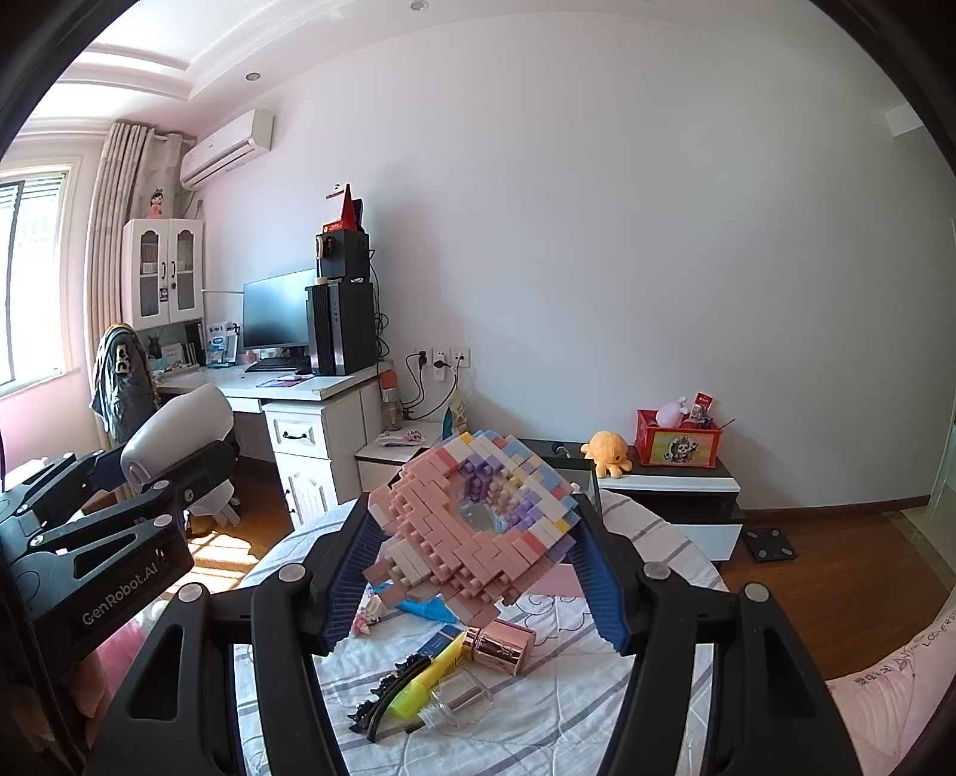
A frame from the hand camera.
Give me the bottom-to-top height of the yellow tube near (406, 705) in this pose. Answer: approximately 2 cm
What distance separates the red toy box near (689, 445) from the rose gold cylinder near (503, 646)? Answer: approximately 127 cm
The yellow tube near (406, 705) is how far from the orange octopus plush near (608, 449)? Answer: approximately 117 cm
